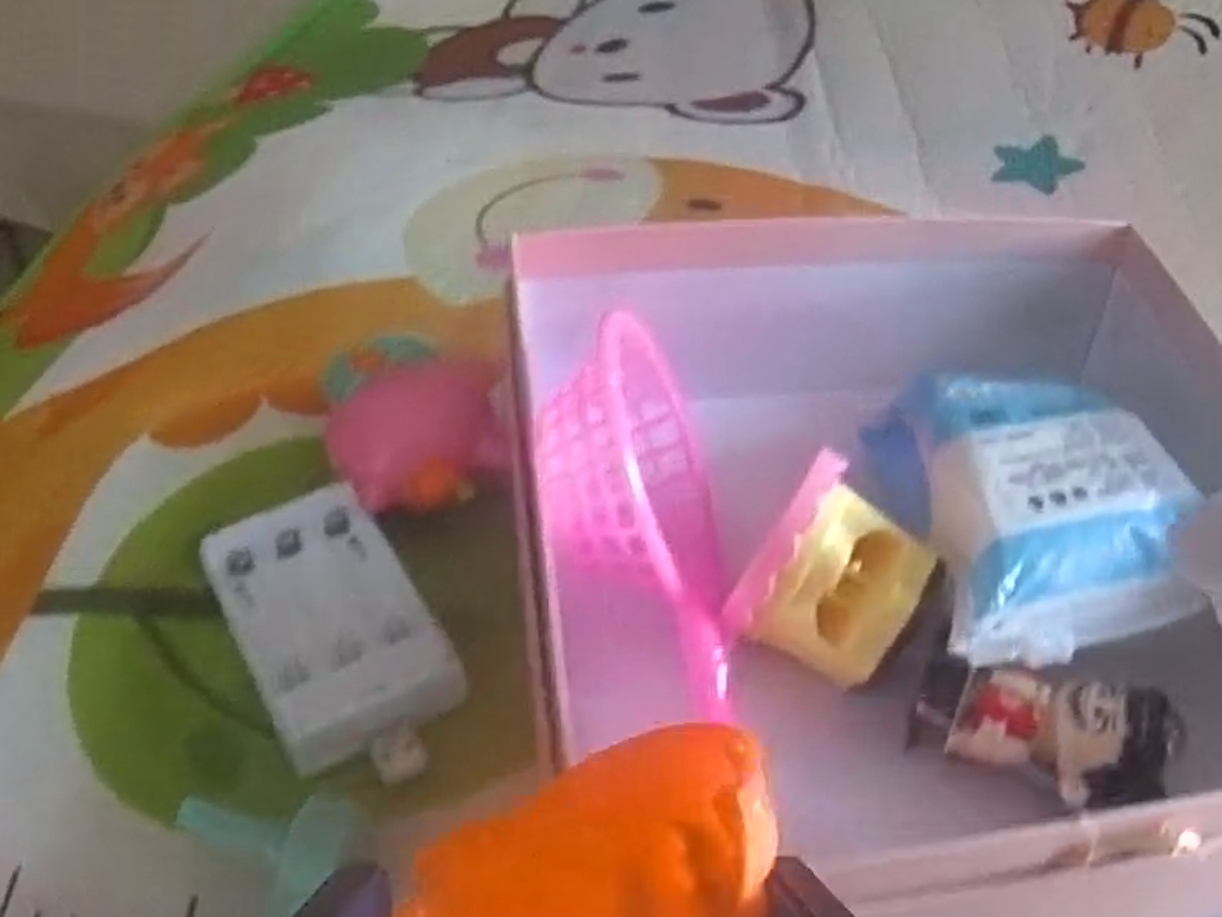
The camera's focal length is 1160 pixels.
Operator: Where in the image can you see a pink box? If it isn't there, say "None".
Robot: (1101, 868)
Operator: How far from the camera would you say the dark-haired doll is? Answer in a sentence. If it isn't there, say "None".
Robot: Looking through the camera, the dark-haired doll is about 25.3 centimeters away.
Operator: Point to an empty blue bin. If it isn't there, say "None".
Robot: None
Operator: depth from camera for the pink toy @ (407, 429)
Tell me briefly. If it isn't there, say "None".
Robot: The pink toy @ (407, 429) is at a depth of 31.8 centimeters.
